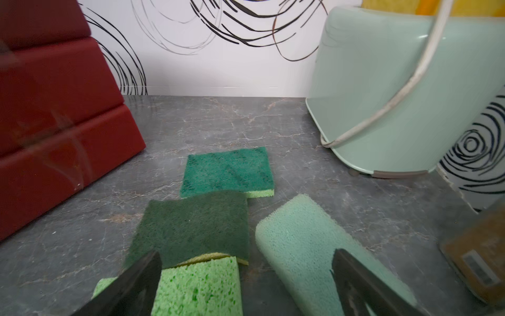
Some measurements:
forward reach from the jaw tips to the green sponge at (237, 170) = 0.141 m
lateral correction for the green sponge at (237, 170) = left
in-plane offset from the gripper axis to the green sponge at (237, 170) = 0.015 m to the left, then 0.032 m down
